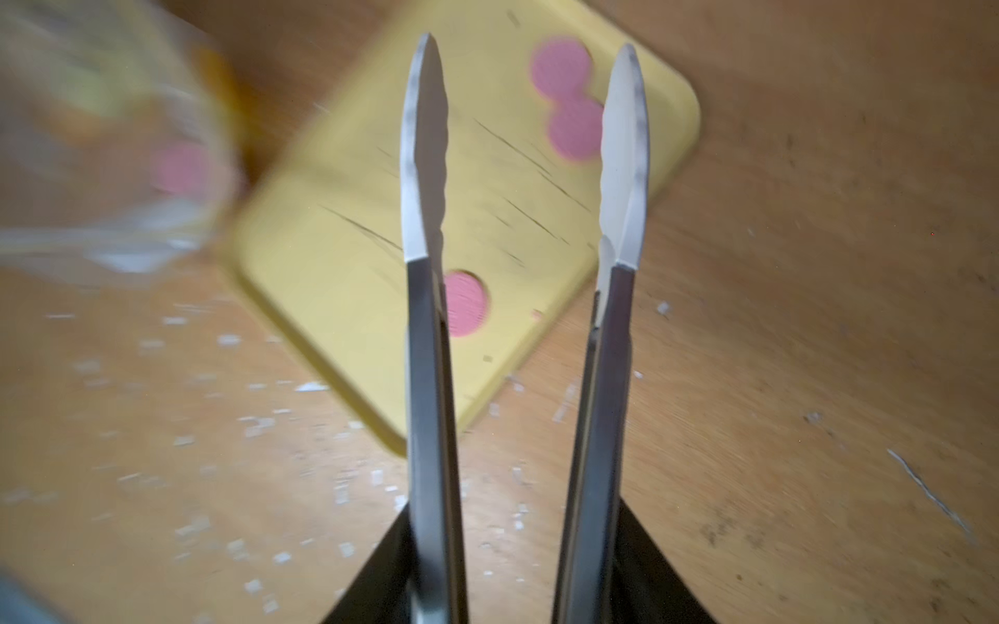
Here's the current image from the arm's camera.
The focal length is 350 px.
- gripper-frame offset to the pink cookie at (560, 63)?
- 3.6cm to the right, then 12.2cm up, then 22.9cm forward
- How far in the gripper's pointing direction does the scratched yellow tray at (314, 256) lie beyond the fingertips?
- 18.1cm
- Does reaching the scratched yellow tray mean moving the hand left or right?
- left
